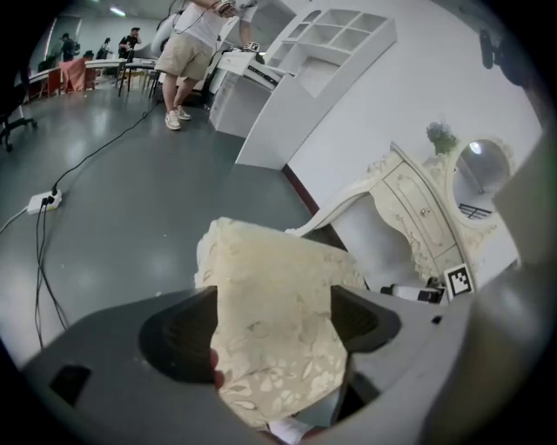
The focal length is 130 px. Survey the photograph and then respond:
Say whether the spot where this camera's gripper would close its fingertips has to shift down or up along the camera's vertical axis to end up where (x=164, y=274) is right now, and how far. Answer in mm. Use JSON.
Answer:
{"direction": "down", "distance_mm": 141}

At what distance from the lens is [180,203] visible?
0.567m

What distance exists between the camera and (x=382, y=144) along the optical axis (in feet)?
2.362

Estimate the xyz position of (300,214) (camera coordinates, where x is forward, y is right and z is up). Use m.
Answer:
(1.109, 0.197, 0.065)

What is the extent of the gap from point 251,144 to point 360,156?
855 millimetres

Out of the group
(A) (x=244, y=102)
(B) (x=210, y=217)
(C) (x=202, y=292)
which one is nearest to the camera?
(C) (x=202, y=292)

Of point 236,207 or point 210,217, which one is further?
point 236,207

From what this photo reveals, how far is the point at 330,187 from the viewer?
3.545 feet

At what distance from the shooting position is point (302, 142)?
3.903 ft

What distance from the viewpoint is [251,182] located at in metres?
0.984

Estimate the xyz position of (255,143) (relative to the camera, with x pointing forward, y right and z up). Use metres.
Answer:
(0.948, -0.176, 0.623)

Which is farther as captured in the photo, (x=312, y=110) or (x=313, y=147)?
(x=313, y=147)

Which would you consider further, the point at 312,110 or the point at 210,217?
the point at 312,110

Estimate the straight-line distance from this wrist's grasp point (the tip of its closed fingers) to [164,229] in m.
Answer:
0.606

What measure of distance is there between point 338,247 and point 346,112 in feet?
3.874

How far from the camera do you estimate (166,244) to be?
1.436 feet

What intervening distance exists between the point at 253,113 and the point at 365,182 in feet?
4.593

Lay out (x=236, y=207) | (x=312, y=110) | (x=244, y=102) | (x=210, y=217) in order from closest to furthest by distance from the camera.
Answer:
(x=210, y=217) → (x=236, y=207) → (x=312, y=110) → (x=244, y=102)

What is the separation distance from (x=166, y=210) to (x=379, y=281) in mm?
1463

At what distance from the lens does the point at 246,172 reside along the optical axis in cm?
102.9

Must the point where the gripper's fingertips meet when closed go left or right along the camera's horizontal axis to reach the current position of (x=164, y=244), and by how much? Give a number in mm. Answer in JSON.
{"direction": "left", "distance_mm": 465}

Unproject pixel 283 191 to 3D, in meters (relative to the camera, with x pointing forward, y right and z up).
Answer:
(1.170, 0.052, 0.275)

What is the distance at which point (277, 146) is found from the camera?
3.569 feet

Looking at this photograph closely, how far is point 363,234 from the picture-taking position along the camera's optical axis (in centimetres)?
91.8

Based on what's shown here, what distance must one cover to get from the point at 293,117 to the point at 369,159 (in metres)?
0.674

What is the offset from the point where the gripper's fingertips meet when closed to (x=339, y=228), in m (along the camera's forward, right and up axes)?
(0.946, 0.522, 0.000)

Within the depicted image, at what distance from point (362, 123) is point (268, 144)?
0.792 m
